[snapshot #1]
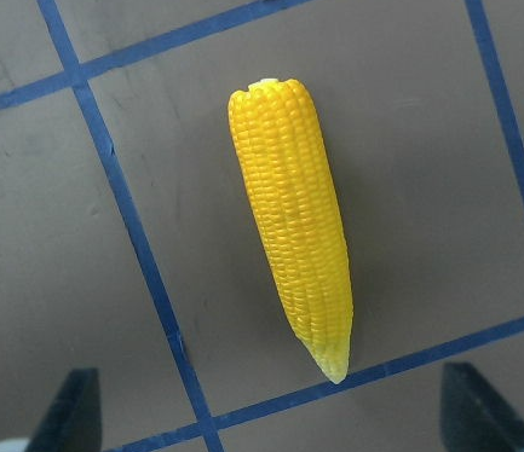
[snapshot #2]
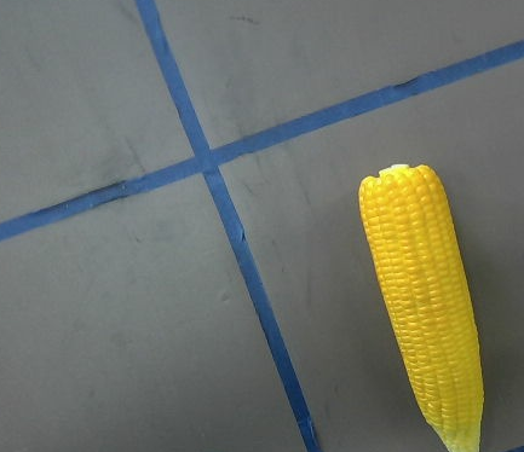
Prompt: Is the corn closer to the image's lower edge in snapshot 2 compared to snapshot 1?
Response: Yes.

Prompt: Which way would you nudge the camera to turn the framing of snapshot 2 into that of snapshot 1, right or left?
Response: Right.

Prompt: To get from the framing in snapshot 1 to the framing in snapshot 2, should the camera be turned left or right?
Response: Left.

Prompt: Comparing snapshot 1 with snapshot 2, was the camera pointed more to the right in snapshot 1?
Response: Yes.

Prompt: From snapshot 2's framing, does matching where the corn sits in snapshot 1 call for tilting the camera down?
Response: Yes.

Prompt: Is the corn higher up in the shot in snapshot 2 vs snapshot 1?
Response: No.

